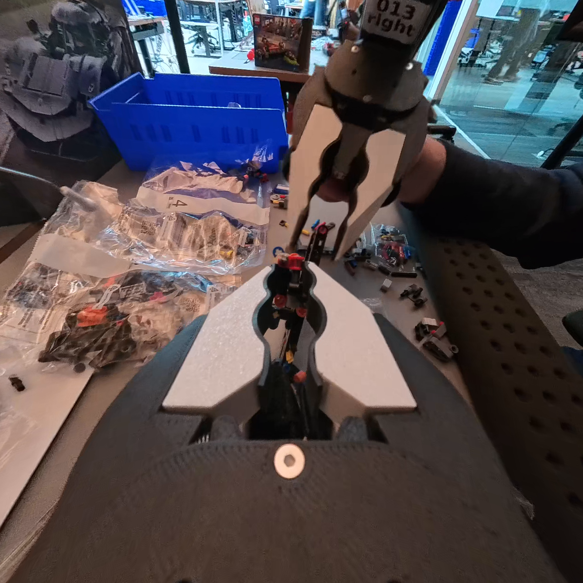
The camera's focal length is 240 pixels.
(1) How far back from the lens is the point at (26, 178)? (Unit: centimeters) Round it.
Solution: It's 31 centimeters away.
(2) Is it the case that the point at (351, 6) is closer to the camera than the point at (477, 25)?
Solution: Yes
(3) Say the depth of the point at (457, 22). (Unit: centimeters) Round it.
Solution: It's roughly 308 centimeters from the lens.
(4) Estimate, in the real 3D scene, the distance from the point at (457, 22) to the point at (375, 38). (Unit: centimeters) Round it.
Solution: Straight line: 478 centimeters.
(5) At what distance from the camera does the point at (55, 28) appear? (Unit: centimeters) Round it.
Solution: Approximately 32 centimeters.
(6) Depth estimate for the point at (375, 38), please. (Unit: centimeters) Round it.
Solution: Depth: 17 centimeters.
